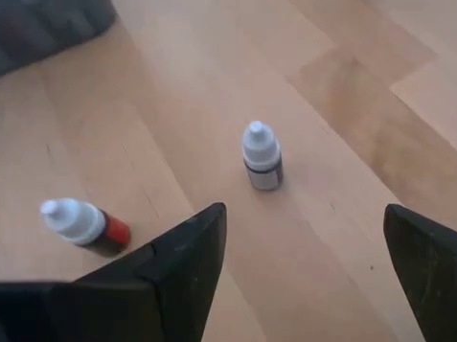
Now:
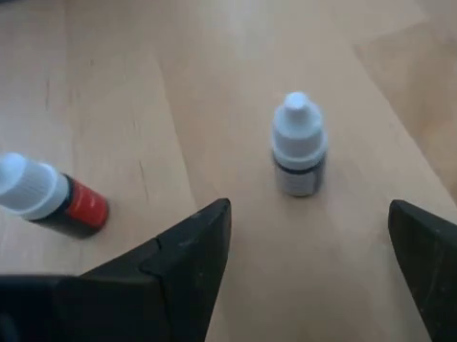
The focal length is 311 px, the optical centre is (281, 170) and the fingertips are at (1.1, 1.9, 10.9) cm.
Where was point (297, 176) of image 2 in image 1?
[264, 175]
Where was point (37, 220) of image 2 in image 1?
[87, 245]
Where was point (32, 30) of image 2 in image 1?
[18, 105]
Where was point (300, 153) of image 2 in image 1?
[264, 159]
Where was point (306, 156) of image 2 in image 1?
[268, 160]
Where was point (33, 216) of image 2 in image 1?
[83, 242]
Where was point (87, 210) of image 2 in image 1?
[117, 233]
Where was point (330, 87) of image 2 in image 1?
[273, 107]
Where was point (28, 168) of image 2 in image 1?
[78, 208]
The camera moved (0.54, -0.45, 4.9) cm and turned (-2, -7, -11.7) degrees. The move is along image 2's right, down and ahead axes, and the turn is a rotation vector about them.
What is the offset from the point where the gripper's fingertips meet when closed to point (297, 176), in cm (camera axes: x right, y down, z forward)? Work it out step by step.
Match in image 1: (264, 175)
Lens distortion: small, but the shift is too small to rely on once the turn is undone
Depth by eye: about 10.6 cm
Right of the camera = (x - centre x) * depth / focal length = (297 - 281) * 10.6 / 311 = 0.5 cm
Down from the camera = (y - centre y) * depth / focal length = (176 - 170) * 10.6 / 311 = 0.2 cm
Offset = (right, down, depth) - fingertips = (0.5, 0.2, 10.6) - (1.1, 1.9, 10.9) = (-0.6, -1.7, -0.3) cm
Is that point where the fingertips would close? maybe
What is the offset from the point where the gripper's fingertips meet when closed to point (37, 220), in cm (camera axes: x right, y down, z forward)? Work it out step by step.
Match in image 1: (87, 245)
Lens distortion: small
Without the rotation = (87, 245) rotated by (2, 7, 11.7) degrees = (128, 195)
Shift in x = 128 - 37 = 91 px
Pixels from centre = 128 - 281 = -153 px
Depth = (focal length * move right - pixels from centre * move ahead) / shift = (311 * 0.54 - (-153) * 4.9) / 91 = (167.94 - (-749.7)) / 91 = 917.64 / 91 = 10.1 cm
Right of the camera = (x - centre x) * depth / focal length = (37 - 281) * 10.1 / 311 = -7.9 cm
Down from the camera = (y - centre y) * depth / focal length = (220 - 170) * 10.1 / 311 = 1.6 cm
Offset = (right, down, depth) - fingertips = (-7.9, 1.6, 10.1) - (1.1, 1.9, 10.9) = (-9.0, -0.3, -0.8) cm
Is that point where the fingertips would close? no
